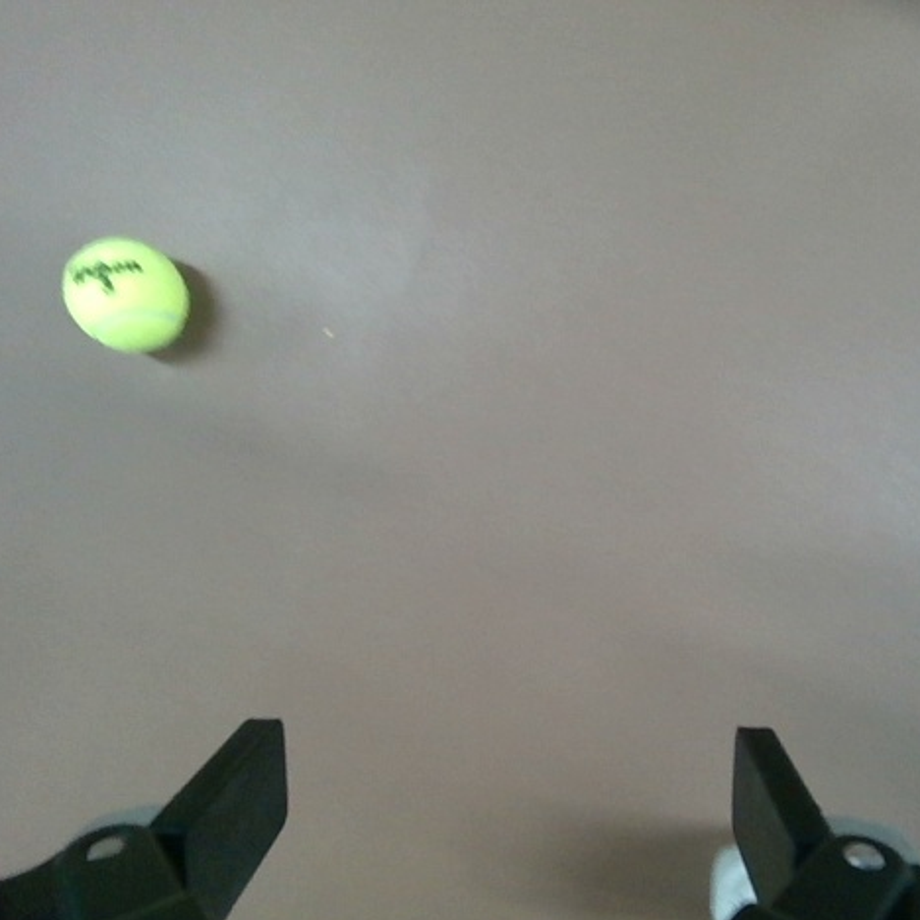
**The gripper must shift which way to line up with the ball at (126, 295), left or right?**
left

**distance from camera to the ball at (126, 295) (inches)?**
18.0

